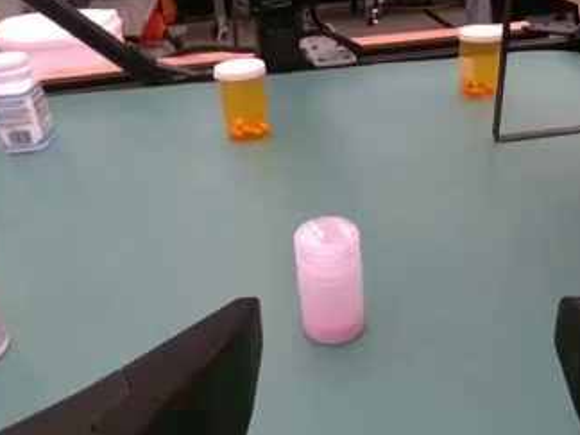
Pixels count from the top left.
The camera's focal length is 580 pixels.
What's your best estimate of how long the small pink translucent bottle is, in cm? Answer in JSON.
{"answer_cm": 6.5}
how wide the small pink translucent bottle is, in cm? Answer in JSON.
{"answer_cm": 3.1}
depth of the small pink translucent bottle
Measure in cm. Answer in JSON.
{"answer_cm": 27.9}
